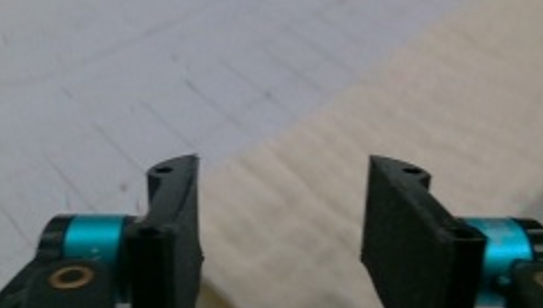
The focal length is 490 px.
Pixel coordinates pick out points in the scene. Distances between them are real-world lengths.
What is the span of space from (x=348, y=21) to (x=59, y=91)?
5.23 inches

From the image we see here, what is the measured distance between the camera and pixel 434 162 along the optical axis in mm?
151

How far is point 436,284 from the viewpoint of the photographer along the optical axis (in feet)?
0.235

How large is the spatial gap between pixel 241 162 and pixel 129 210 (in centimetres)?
3.9

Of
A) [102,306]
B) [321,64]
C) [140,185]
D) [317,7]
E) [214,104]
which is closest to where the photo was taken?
[102,306]

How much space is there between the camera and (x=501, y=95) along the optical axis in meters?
0.181

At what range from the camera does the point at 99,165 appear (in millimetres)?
153

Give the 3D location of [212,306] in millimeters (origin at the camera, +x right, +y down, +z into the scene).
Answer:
(-12, 31, 98)

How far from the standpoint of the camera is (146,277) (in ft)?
0.228

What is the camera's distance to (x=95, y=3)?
208 mm

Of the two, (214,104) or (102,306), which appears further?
(214,104)

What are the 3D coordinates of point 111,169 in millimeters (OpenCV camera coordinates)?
(-52, 5, 153)

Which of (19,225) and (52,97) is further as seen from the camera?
(52,97)

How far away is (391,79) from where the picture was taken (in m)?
0.178

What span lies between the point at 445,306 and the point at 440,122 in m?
0.106

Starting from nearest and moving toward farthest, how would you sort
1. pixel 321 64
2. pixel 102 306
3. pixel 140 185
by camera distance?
pixel 102 306 → pixel 140 185 → pixel 321 64

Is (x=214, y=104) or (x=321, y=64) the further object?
(x=321, y=64)

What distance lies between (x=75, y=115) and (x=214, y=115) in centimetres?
4.9

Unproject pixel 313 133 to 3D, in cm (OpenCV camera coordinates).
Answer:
(1.2, -0.6, 15.0)

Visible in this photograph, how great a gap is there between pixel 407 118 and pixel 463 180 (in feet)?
0.099

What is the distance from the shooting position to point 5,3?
0.198 m

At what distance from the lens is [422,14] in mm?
247
